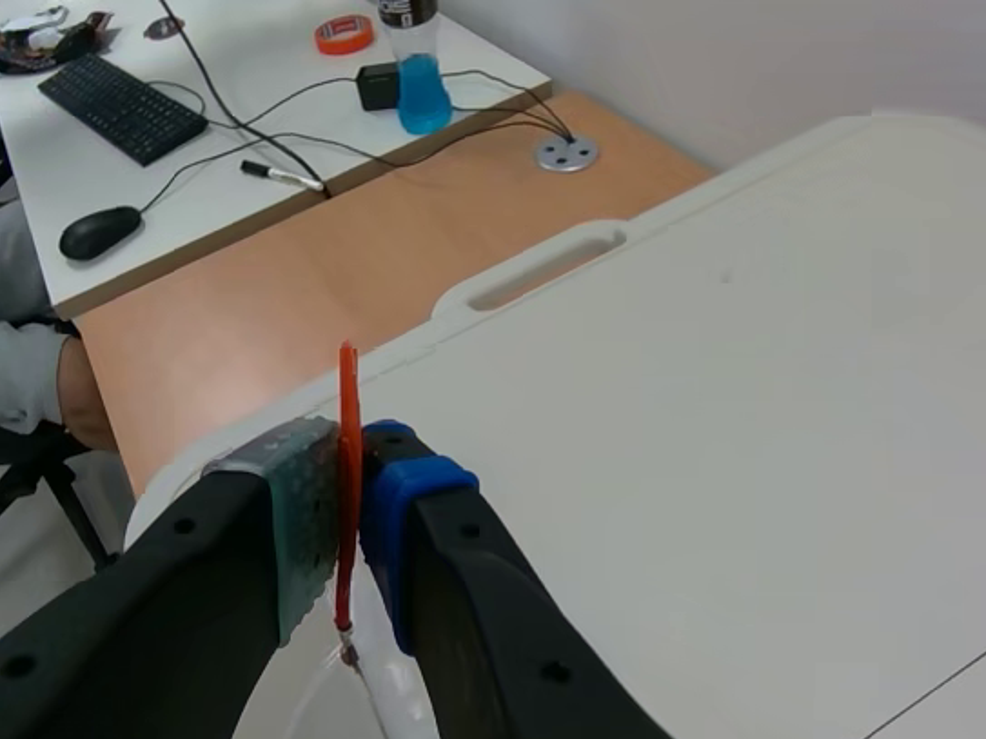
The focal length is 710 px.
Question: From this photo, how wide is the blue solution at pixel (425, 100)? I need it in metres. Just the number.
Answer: 0.060

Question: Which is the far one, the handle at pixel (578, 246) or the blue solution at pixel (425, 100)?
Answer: blue solution

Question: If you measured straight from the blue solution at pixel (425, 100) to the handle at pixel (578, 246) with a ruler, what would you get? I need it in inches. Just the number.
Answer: 22.3

